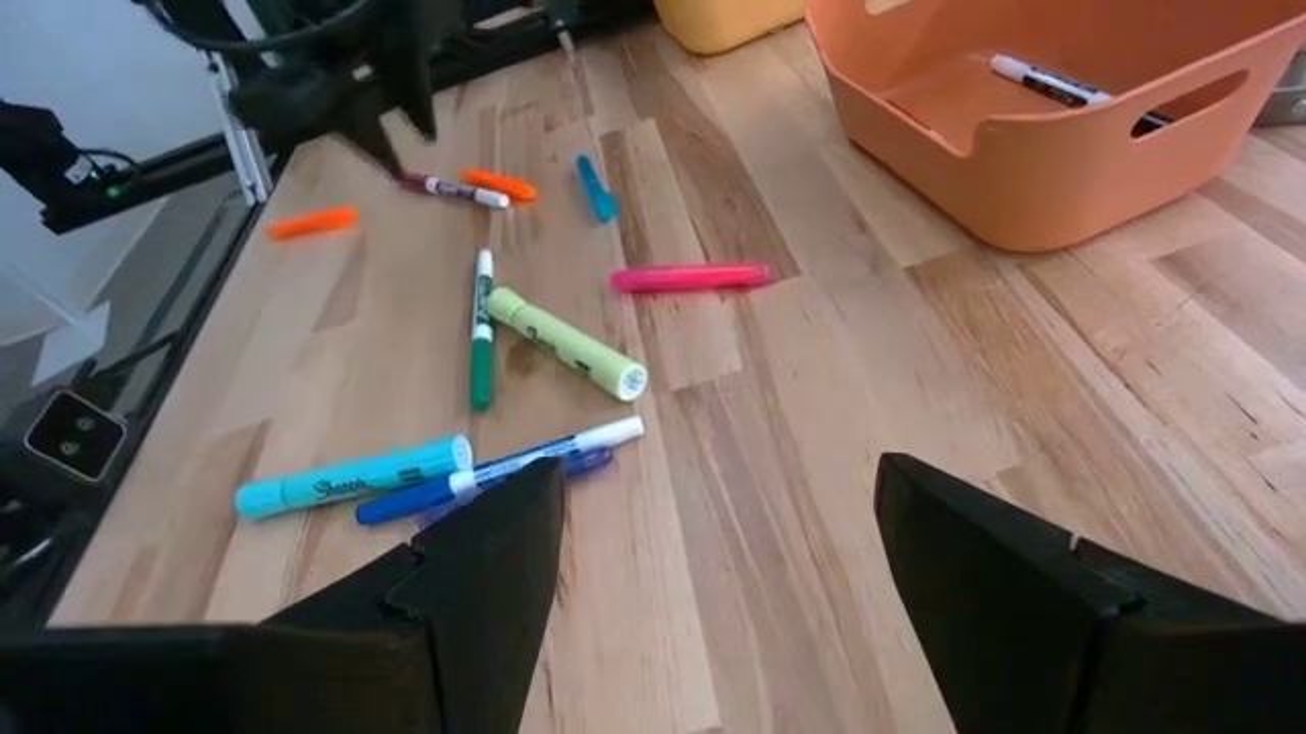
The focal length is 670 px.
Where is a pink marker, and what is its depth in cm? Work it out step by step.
Location: (668, 278)
Edges: (611, 282), (770, 273)
Apparent size = sqrt((770 - 611)^2 + (282 - 273)^2) = 159 px
Physical size: about 8.7 cm
Distance from the camera = focal length * physical size / apparent size = 670 * 8.7 / 159 = 36.7 cm
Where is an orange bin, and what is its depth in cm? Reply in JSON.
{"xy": [1041, 172], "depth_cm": 25.8}
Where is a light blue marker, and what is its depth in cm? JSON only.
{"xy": [337, 482], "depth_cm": 31.1}
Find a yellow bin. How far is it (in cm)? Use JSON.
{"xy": [709, 33], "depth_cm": 53.5}
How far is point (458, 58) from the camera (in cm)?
67.7
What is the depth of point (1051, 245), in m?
0.292
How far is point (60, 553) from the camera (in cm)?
35.1
